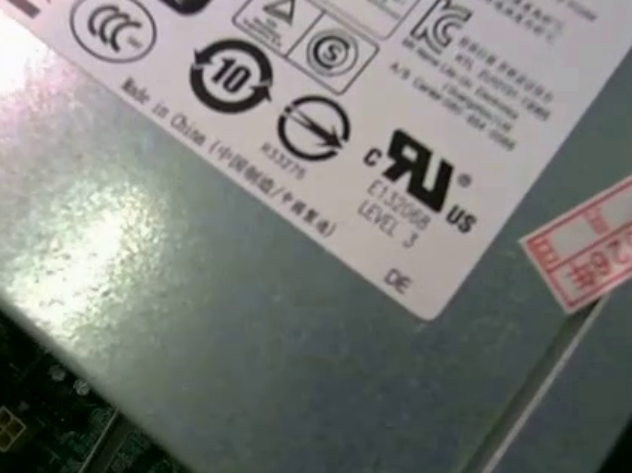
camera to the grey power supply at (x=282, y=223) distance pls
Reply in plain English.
Along the camera's viewing axis, the grey power supply at (x=282, y=223) is 47 mm out.

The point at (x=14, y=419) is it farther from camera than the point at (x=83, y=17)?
yes

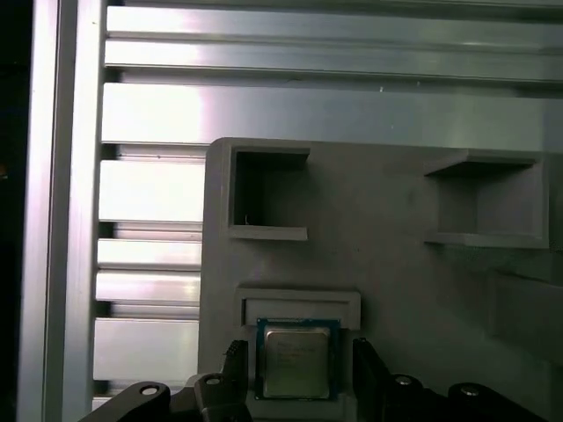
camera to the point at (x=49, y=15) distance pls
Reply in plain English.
Along the camera's viewing axis, the point at (x=49, y=15) is 176 mm out.

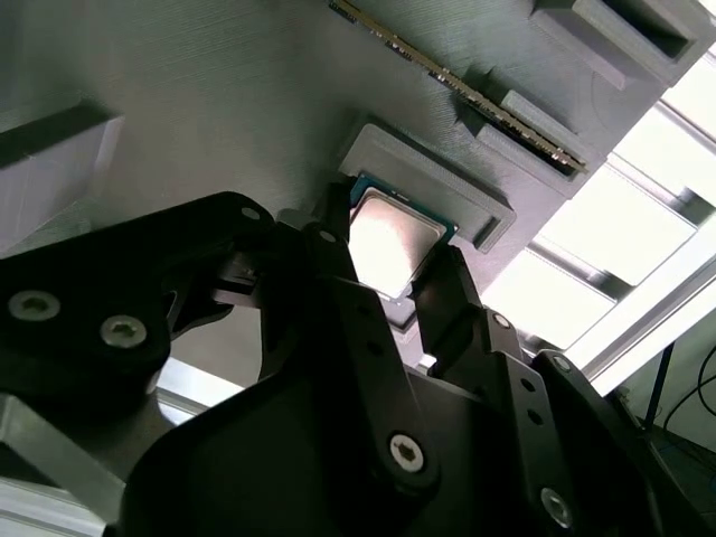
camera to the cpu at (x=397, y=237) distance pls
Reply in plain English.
Along the camera's viewing axis, the cpu at (x=397, y=237) is 146 mm out.

